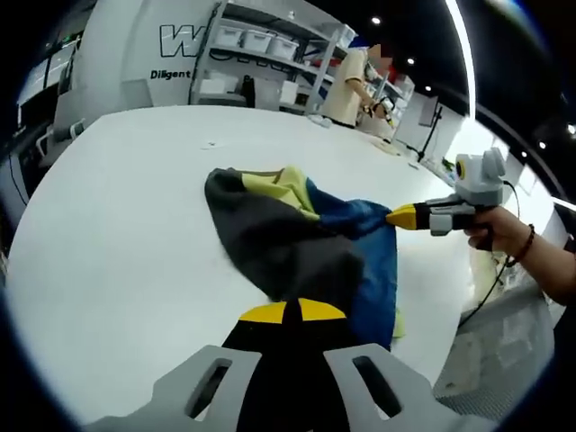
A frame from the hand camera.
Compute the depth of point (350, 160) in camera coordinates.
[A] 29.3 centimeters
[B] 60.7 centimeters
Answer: B
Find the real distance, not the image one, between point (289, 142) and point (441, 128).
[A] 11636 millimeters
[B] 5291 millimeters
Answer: B
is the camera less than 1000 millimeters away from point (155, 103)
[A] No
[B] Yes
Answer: A
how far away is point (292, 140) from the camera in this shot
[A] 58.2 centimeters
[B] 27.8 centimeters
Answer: A
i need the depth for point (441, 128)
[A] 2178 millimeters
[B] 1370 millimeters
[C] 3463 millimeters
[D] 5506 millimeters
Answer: C
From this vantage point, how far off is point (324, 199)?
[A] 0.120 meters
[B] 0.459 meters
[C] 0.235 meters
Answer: C
